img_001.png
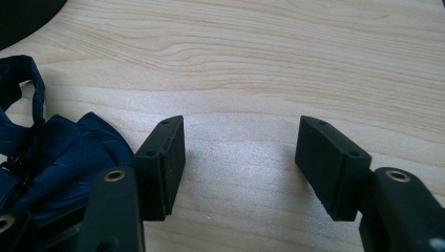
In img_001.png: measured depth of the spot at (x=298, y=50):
14.8 cm
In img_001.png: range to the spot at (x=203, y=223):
9.9 cm
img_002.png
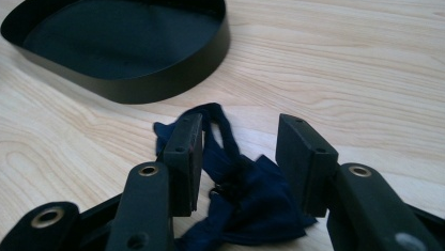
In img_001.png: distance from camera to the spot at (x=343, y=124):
12.3 cm
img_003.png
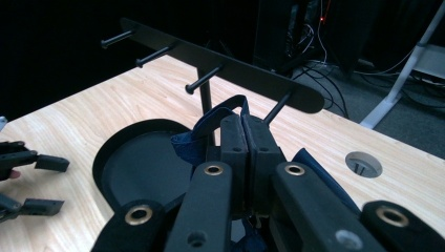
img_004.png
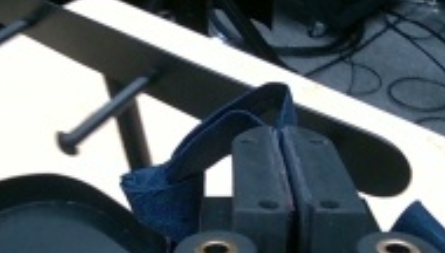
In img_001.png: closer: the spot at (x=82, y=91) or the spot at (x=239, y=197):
The spot at (x=239, y=197)
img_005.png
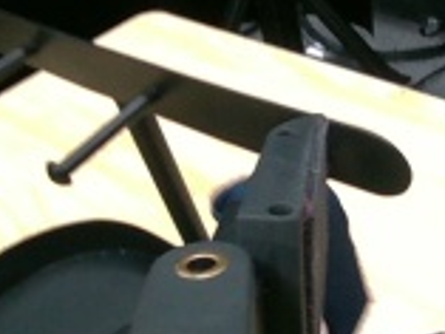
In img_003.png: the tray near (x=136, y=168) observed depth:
35.0 cm
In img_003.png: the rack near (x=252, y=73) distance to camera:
18.3 cm
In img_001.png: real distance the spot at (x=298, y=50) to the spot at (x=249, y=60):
3.4 cm
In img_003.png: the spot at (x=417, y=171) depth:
32.3 cm
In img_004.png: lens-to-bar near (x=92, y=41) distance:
18.8 cm
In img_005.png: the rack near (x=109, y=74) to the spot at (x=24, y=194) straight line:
30.8 cm
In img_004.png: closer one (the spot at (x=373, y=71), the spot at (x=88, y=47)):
The spot at (x=88, y=47)
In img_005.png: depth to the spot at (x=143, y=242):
39.5 cm
